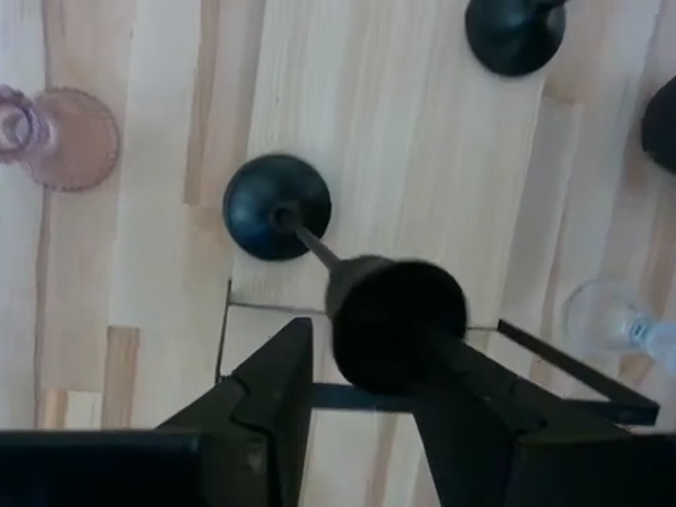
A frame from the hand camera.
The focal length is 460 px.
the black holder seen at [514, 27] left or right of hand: right
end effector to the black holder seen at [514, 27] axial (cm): 24.3
